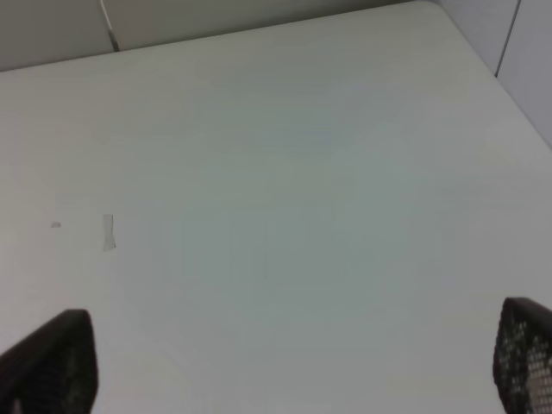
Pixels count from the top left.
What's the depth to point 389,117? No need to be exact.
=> 55 centimetres
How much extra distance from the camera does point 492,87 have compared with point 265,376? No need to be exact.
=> 19 centimetres
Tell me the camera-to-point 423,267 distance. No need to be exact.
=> 43 centimetres
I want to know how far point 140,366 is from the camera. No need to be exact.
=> 39 centimetres
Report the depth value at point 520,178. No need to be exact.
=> 49 centimetres
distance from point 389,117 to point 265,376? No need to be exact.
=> 30 centimetres
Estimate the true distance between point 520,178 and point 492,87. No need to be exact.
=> 13 centimetres
